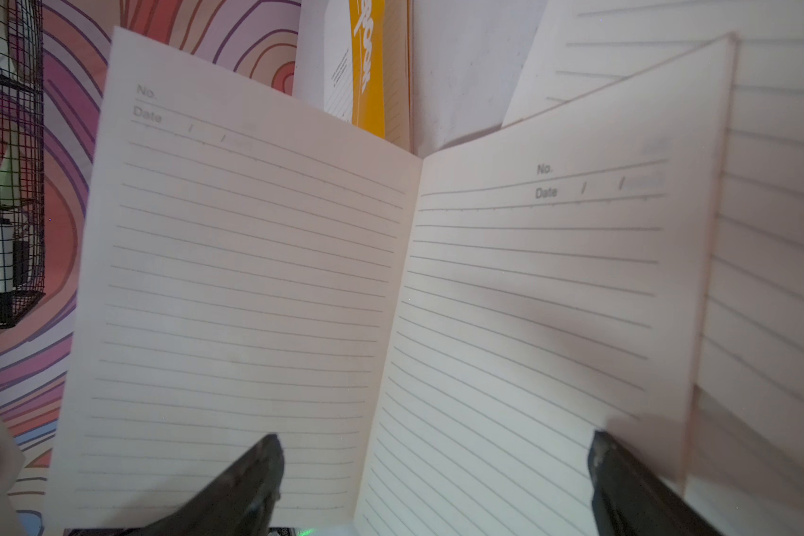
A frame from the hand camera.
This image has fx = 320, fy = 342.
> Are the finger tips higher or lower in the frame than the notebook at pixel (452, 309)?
Lower.
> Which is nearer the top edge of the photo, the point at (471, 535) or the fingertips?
The fingertips.
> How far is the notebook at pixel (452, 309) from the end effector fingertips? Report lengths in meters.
~0.075 m.
